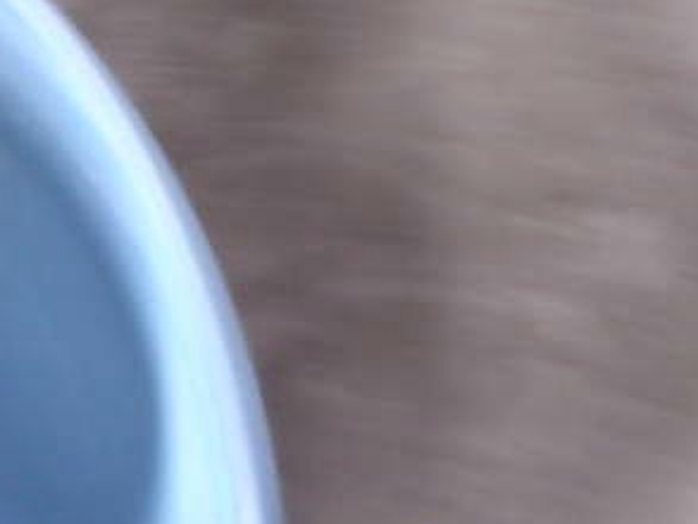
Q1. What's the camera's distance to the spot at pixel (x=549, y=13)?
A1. about 0.219 m

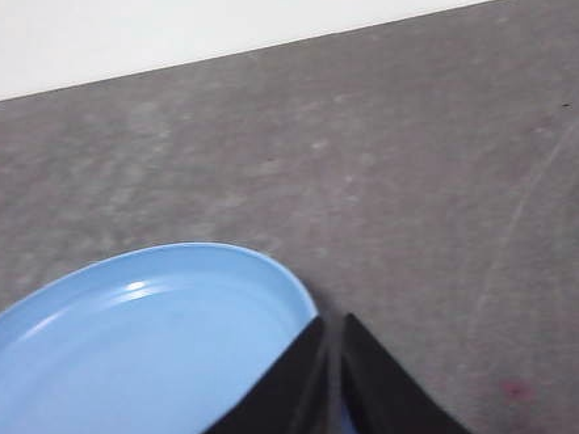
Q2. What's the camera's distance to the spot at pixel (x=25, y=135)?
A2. about 0.646 m

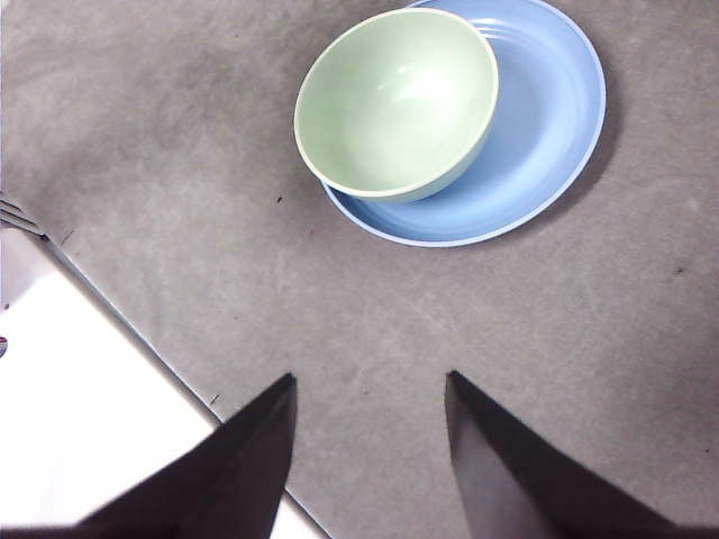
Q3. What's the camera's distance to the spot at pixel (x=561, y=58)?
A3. about 0.352 m

